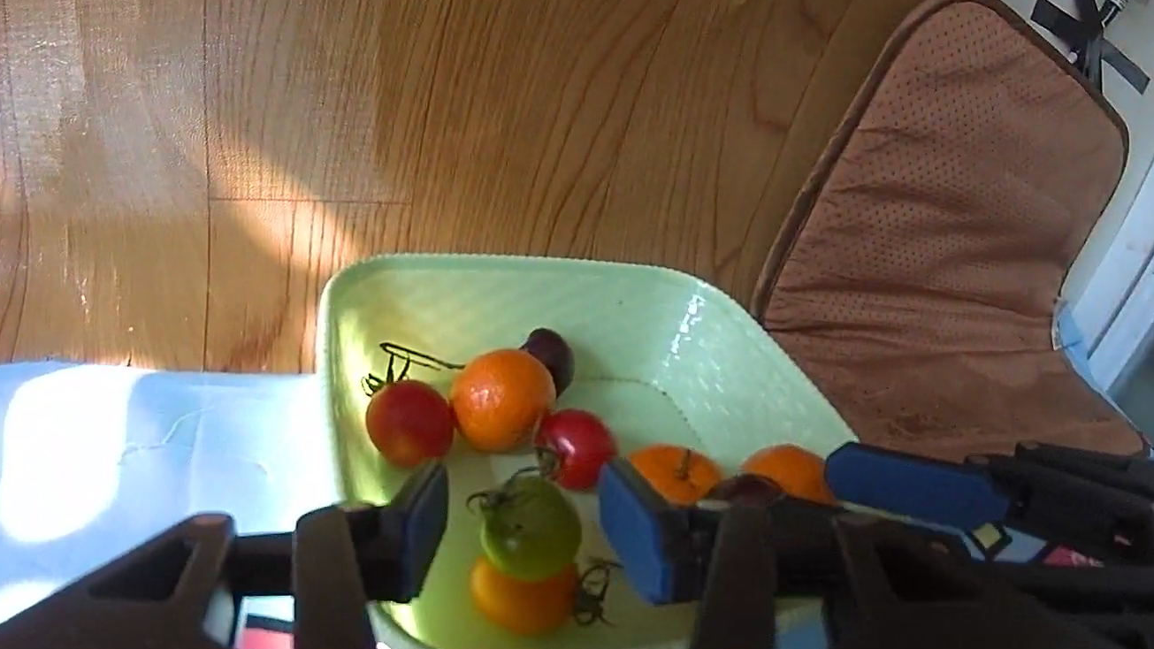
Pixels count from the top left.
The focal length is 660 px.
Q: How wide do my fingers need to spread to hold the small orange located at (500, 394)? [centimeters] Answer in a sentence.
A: The small orange located at (500, 394) measures 3.3 centimetres across.
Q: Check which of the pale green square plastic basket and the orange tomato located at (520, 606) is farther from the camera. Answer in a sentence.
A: Between the pale green square plastic basket and the orange tomato located at (520, 606), the one lying at greater depth is the pale green square plastic basket.
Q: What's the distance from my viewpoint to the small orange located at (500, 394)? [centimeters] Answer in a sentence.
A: The depth at the small orange located at (500, 394) is 22.4 centimetres.
